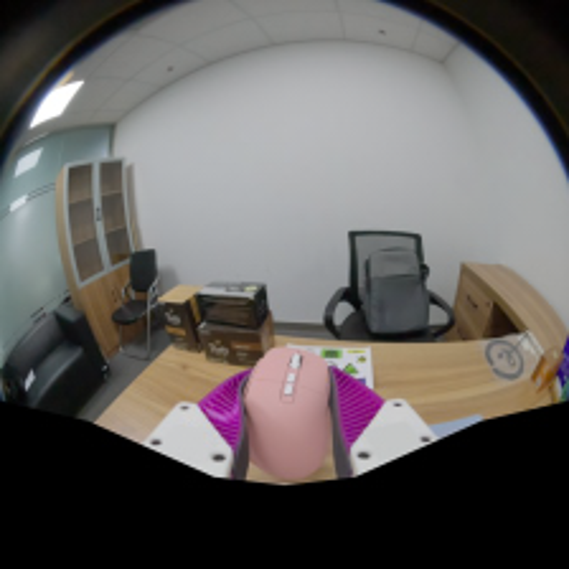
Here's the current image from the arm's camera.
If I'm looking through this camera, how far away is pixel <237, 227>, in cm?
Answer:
170.1
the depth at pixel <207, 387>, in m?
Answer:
0.410
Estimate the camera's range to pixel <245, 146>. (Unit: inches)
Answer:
56.2
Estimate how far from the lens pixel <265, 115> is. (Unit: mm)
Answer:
1291
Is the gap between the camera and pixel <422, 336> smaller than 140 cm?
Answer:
Yes.
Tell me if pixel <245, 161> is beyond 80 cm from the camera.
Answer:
Yes.
